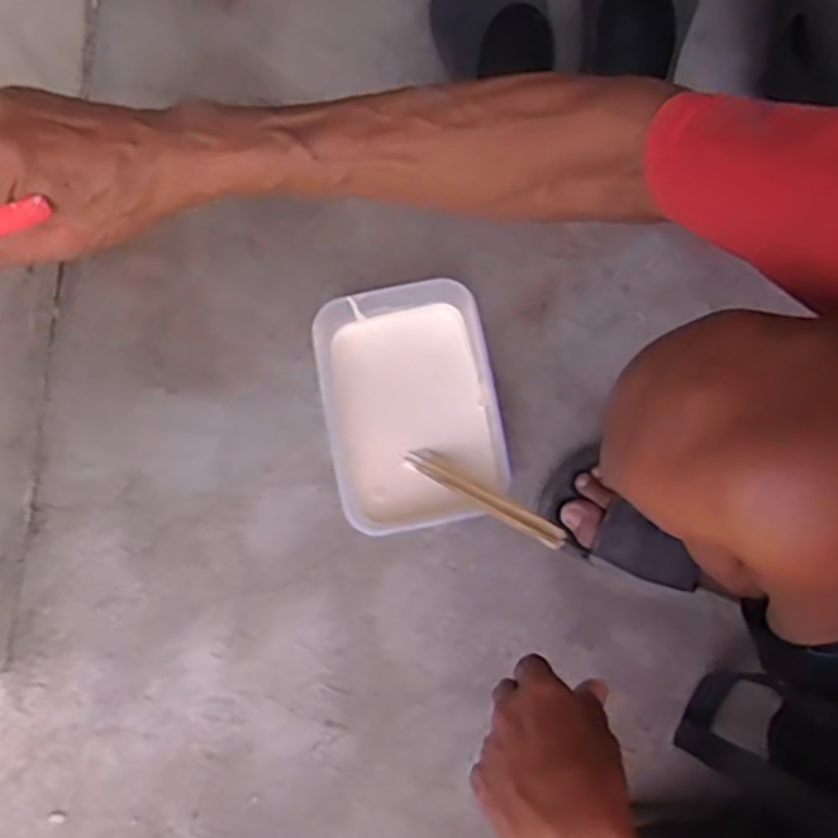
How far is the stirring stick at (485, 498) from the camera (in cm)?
62.1
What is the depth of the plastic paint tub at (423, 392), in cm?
67.3
